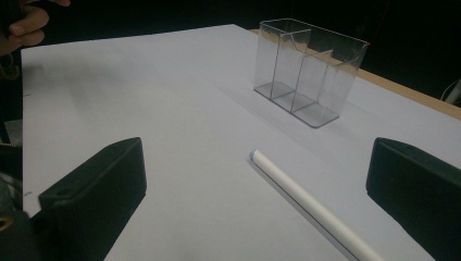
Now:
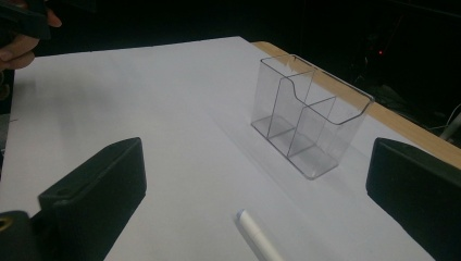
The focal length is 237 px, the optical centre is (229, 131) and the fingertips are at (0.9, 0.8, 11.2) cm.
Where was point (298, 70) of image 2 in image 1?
[296, 29]
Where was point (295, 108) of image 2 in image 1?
[295, 62]
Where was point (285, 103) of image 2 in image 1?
[285, 63]
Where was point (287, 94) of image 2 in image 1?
[287, 50]
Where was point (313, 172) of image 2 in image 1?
[317, 122]
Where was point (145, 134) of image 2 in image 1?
[154, 102]
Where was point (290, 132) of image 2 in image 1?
[291, 93]
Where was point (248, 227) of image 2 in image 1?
[261, 162]
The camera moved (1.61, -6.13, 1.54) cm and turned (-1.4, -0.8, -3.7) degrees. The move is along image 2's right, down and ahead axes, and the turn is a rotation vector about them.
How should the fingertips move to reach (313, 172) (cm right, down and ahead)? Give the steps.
Same point in image 1: (317, 122)
Lens distortion: small
Without the rotation = (317, 122) rotated by (1.4, 0.8, 3.7) degrees = (321, 122)
Shift in y = 122 - 172 = -50 px
Pixels from centre = 122 - 131 = -9 px
Depth = (focal length * move down - pixels from centre * move ahead) / shift = (237 * (-6.13) - (-9) * 1.54) / (-50) = (-1452.81 - (-13.86)) / (-50) = -1438.95 / (-50) = 28.8 cm
Right of the camera = (x - centre x) * depth / focal length = (313 - 229) * 28.8 / 237 = 10.2 cm
Down from the camera = (y - centre y) * depth / focal length = (172 - 131) * 28.8 / 237 = 5.0 cm
Offset = (right, down, depth) - fingertips = (10.2, 5.0, 28.8) - (0.9, 0.8, 11.2) = (9.3, 4.2, 17.6) cm
Between the fingers? no
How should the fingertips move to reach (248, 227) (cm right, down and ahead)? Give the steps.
Same point in image 1: (261, 162)
Lens distortion: small
Without the rotation = (261, 162) rotated by (1.4, 0.8, 3.7) degrees = (262, 158)
Shift in y = 158 - 227 = -69 px
Pixels from centre = 158 - 131 = 27 px
Depth = (focal length * move down - pixels from centre * move ahead) / shift = (237 * (-6.13) - 27 * 1.54) / (-69) = (-1452.81 - 41.58) / (-69) = -1494.39 / (-69) = 21.7 cm
Right of the camera ≈ 1.7 cm
Down from the camera ≈ 8.9 cm
Offset = (right, down, depth) - fingertips = (1.7, 8.9, 21.7) - (0.9, 0.8, 11.2) = (0.8, 8.1, 10.5) cm
Between the fingers? no
